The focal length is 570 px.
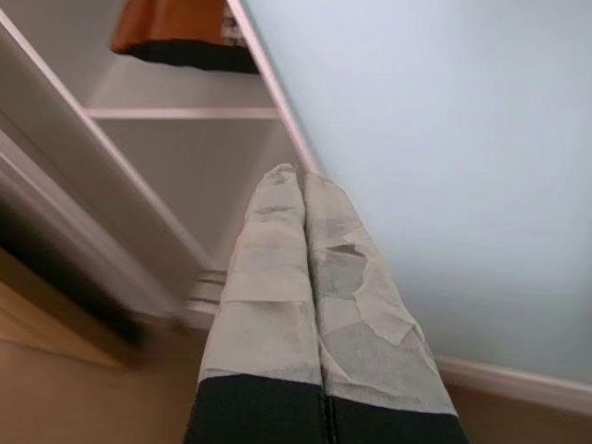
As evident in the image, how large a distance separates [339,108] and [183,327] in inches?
30.58

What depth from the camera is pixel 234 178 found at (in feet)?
3.759

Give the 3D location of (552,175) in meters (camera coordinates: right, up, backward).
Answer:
(0.202, 0.037, -0.471)

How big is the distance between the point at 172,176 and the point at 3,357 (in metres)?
0.701

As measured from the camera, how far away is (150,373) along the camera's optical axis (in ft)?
3.795

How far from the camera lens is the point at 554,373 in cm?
81.4

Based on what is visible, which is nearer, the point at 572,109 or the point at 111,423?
the point at 572,109

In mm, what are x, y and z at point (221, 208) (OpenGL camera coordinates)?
(-150, 26, -1118)

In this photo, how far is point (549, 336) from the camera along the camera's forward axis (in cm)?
71.9

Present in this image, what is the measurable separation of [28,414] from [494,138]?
114.1 centimetres

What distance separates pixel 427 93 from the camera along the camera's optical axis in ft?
1.441

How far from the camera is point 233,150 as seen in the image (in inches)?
44.42

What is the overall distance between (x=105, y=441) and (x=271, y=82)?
89.9cm

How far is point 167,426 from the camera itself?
1076mm

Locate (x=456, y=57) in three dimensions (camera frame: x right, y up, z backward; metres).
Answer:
(0.110, 0.113, -0.404)

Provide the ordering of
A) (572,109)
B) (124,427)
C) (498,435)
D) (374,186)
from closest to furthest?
(572,109) → (374,186) → (498,435) → (124,427)

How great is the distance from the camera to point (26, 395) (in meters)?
1.217

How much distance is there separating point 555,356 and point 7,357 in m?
1.157

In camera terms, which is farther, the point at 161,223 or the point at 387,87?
the point at 161,223

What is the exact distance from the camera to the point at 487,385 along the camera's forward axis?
0.909 m

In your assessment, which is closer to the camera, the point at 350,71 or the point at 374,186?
the point at 350,71

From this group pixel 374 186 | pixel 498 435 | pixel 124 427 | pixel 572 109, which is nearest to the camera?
pixel 572 109

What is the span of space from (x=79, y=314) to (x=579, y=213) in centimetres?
84.4
